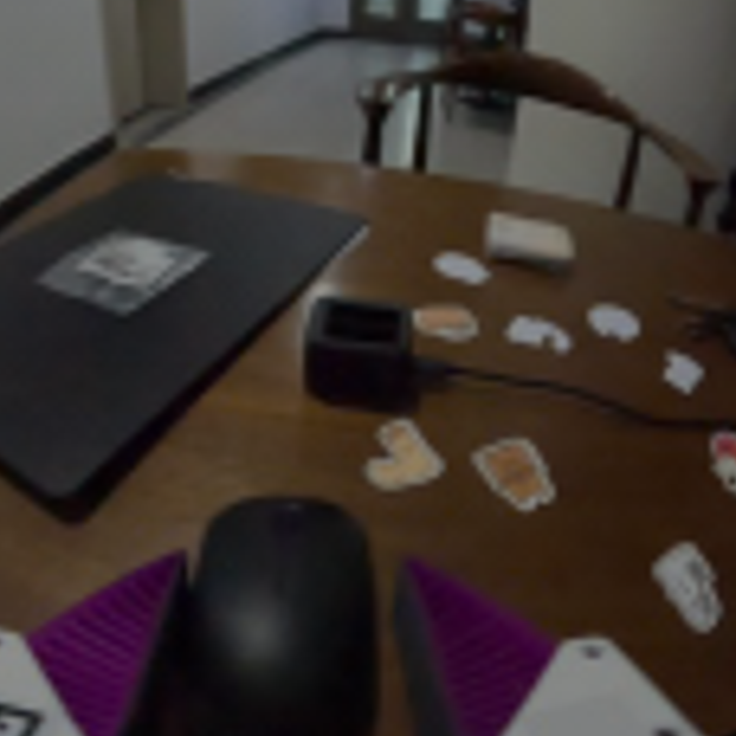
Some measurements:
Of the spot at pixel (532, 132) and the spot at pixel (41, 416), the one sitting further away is the spot at pixel (532, 132).
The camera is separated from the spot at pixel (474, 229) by 0.46 meters.
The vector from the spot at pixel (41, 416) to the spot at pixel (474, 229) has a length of 0.36 meters.
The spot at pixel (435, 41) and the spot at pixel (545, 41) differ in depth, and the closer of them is the spot at pixel (545, 41).
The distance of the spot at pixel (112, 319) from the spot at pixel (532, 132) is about 1.64 meters.
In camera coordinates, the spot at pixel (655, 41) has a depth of 1.07 meters.
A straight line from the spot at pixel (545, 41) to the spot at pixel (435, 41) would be 5.48 meters long.
